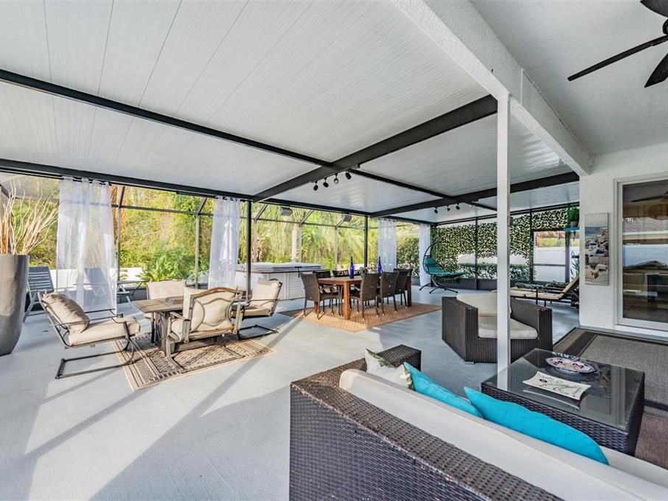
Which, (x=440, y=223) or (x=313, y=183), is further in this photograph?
(x=440, y=223)

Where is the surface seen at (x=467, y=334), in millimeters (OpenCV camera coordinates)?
(1400, 884, 3136)

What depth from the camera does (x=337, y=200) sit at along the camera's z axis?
26.3ft

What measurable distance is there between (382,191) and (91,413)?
6103 millimetres

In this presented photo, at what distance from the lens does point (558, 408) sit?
147cm

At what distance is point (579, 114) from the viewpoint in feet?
11.0

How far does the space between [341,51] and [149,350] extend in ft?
12.3

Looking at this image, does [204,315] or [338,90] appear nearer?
[338,90]

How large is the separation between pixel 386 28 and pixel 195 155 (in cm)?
341

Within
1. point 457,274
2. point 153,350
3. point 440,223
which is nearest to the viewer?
point 153,350

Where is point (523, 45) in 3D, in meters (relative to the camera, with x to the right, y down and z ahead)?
(1.42, -1.53, 2.24)

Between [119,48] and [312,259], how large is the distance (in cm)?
1025

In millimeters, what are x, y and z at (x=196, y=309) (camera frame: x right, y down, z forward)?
(-1462, 622, 3189)

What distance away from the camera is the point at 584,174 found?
192 inches

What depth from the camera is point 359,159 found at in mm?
4345

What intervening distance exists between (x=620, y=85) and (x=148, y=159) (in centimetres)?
580

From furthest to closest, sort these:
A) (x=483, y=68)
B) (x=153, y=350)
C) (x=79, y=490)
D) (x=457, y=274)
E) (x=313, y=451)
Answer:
1. (x=457, y=274)
2. (x=153, y=350)
3. (x=483, y=68)
4. (x=79, y=490)
5. (x=313, y=451)

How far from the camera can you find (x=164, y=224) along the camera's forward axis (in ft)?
33.8

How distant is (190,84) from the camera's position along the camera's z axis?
8.71ft

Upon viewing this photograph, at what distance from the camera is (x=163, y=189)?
6.23m

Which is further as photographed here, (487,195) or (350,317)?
(487,195)

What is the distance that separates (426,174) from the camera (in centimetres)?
555

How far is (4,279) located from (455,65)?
491 cm
